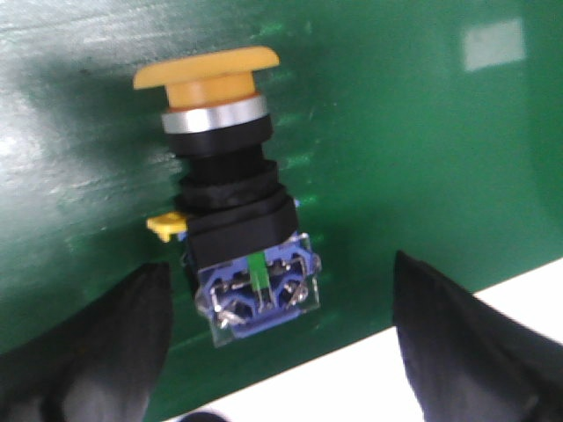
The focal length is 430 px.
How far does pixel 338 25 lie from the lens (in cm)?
13.0

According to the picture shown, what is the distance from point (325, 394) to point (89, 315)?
162mm

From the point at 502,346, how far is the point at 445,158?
0.291 feet

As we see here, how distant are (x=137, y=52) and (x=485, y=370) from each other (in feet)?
0.361

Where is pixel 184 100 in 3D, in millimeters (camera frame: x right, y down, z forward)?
(-24, -22, 104)

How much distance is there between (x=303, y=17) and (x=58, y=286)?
0.107m

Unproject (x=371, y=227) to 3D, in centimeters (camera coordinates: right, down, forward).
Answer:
(3.0, 1.2, 14.7)

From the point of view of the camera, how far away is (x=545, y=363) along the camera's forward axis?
0.218 feet

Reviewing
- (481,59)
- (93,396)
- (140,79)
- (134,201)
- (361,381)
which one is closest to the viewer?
(93,396)

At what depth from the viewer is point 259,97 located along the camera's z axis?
0.108 m

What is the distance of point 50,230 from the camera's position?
0.123m

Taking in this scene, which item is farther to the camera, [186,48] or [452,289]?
[186,48]

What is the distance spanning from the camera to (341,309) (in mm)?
153

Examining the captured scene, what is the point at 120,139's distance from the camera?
12.3 centimetres

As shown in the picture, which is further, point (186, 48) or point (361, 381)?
point (361, 381)

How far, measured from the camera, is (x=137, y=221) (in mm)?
129

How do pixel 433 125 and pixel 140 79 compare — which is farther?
pixel 433 125

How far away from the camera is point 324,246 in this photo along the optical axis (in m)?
0.145

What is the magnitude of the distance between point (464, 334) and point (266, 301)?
0.054m

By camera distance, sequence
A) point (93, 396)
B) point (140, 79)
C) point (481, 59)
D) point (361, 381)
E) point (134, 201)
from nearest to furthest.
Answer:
1. point (93, 396)
2. point (140, 79)
3. point (134, 201)
4. point (481, 59)
5. point (361, 381)

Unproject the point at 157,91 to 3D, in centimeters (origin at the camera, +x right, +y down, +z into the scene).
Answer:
(-3.5, -2.8, 12.1)

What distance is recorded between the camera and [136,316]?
95 mm

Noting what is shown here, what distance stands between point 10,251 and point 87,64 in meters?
0.056
